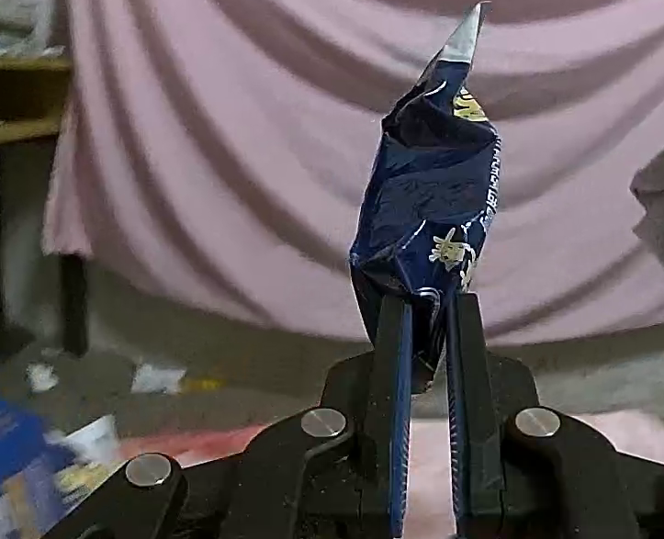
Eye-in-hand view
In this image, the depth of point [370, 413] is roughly 0.09 m.
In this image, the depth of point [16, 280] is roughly 1.35 m.
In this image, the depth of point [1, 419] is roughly 0.23 m.
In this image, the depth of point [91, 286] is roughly 1.31 m.
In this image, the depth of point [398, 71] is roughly 1.02 m.
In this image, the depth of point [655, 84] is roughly 0.97 m.
